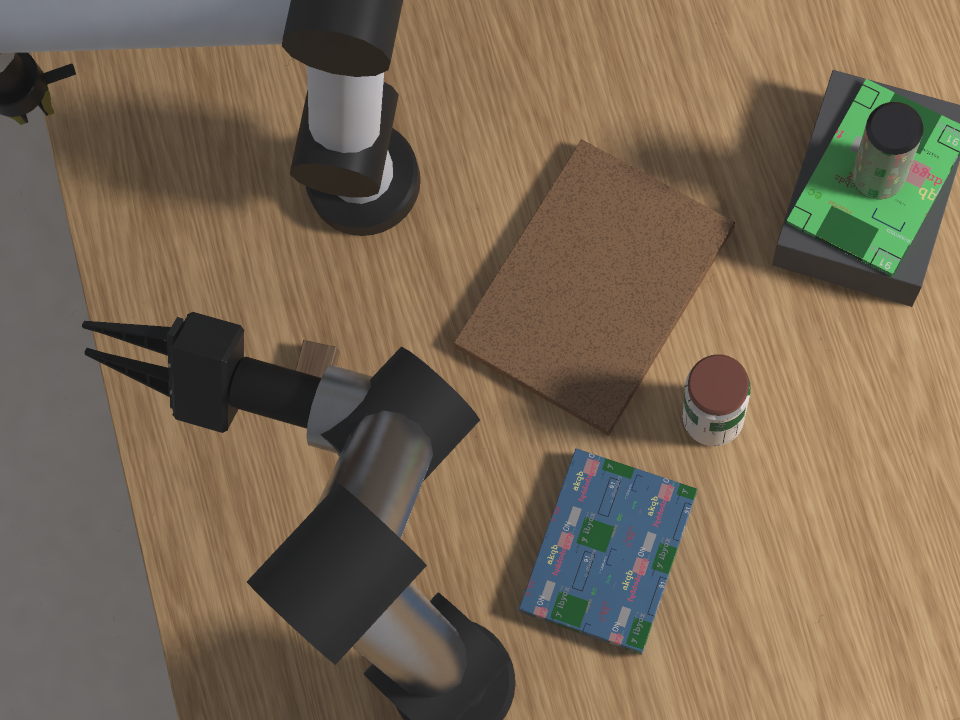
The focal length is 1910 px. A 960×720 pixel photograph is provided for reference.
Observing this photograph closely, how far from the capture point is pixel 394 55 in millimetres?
2083

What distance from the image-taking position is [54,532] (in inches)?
113.24

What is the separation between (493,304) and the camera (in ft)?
6.49

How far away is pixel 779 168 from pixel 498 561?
1.674ft

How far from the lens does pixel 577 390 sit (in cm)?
194.8

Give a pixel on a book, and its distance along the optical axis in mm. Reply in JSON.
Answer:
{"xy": [862, 215], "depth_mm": 1907}

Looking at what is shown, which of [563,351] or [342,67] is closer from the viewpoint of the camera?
[342,67]

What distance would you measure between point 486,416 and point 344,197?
0.897 feet

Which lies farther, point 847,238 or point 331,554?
point 847,238

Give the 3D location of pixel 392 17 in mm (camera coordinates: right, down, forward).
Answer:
(-72, -281, 1564)

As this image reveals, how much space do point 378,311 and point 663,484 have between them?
0.35 meters

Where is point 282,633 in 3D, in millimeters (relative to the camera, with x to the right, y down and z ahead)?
(-200, 277, 1932)

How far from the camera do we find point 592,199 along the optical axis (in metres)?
2.00

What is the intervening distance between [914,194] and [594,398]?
38.0 cm

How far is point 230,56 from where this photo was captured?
6.886ft

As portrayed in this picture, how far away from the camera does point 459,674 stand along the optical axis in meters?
1.69

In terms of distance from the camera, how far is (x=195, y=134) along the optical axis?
6.821 ft
